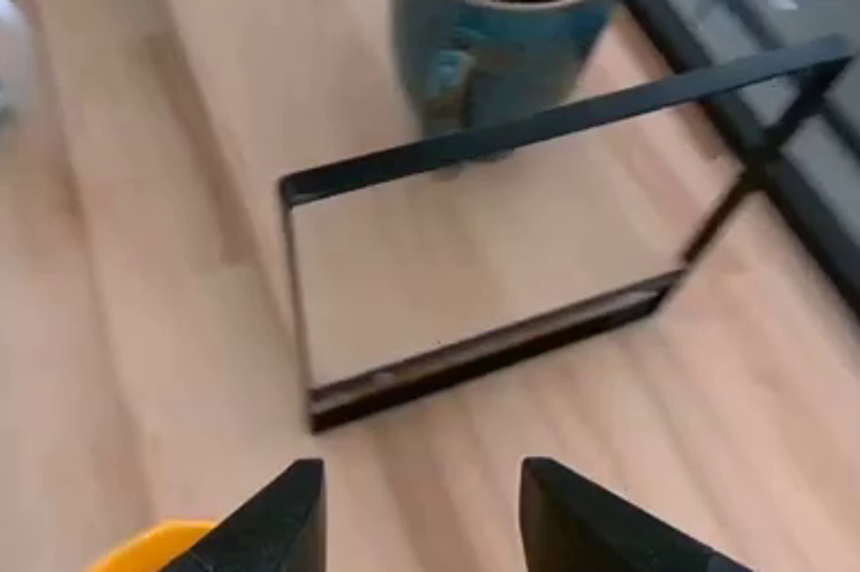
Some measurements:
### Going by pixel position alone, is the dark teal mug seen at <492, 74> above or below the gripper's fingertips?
above

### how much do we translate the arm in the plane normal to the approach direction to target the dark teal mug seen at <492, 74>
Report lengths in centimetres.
4.4 to the right, 5.7 up

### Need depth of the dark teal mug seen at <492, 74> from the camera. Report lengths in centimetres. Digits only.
31.7

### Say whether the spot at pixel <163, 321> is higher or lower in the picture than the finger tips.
higher

